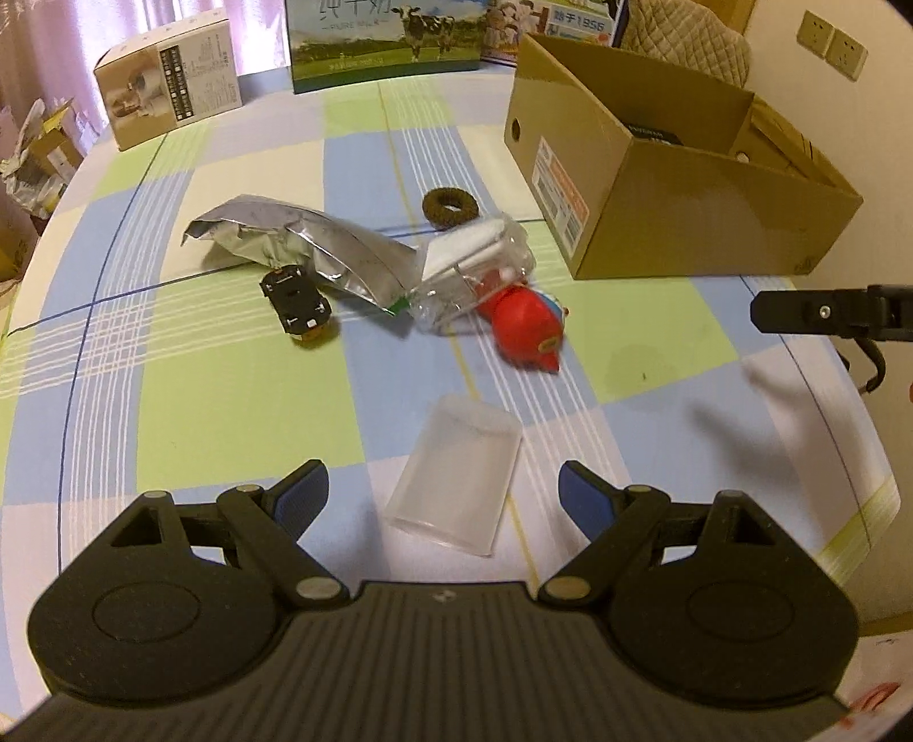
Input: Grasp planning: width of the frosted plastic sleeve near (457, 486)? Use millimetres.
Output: 57 mm.
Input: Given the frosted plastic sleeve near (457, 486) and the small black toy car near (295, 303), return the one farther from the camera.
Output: The small black toy car.
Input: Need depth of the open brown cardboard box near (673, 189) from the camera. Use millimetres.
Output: 236 mm.
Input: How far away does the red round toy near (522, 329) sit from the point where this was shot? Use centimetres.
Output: 23.7 cm.
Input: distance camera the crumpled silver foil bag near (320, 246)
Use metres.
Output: 0.244 m.
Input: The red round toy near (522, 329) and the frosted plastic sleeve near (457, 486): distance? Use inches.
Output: 3.7 in.
